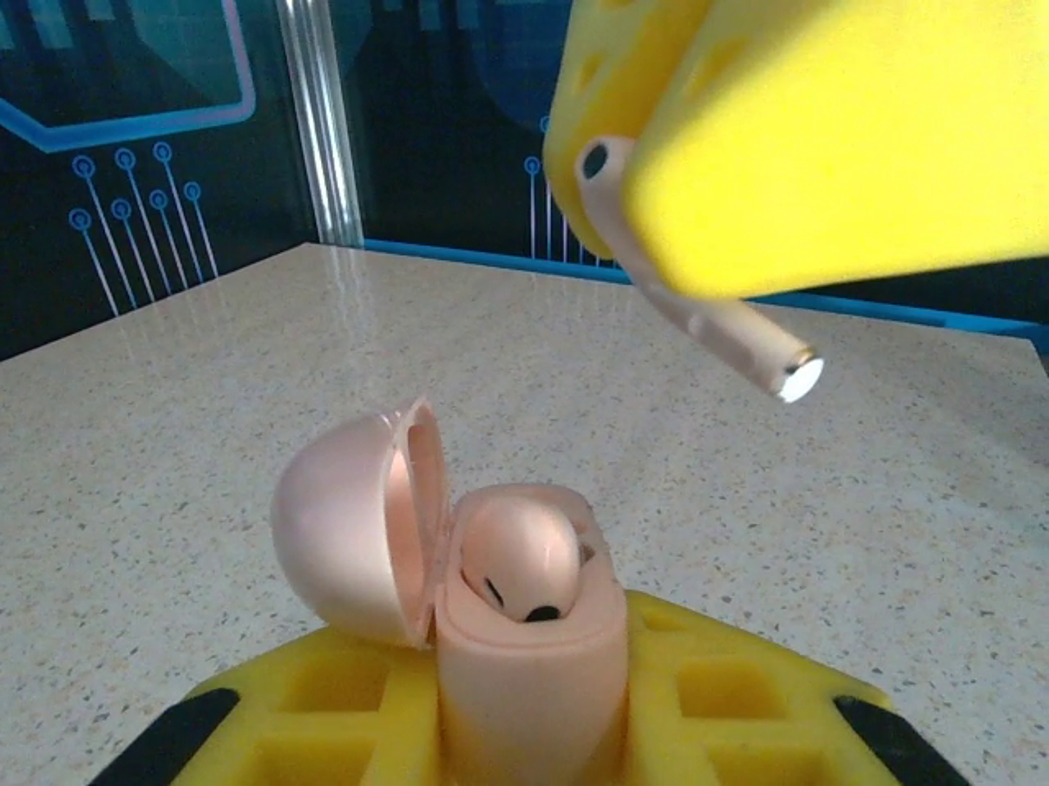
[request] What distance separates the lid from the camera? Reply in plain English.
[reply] Relative to the camera, the lid sits at a depth of 6.1 cm.
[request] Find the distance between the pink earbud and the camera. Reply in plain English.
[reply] In camera coordinates, the pink earbud has a depth of 6.4 cm.
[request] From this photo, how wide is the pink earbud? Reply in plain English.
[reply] Width-wise, the pink earbud comes in at 1.2 cm.
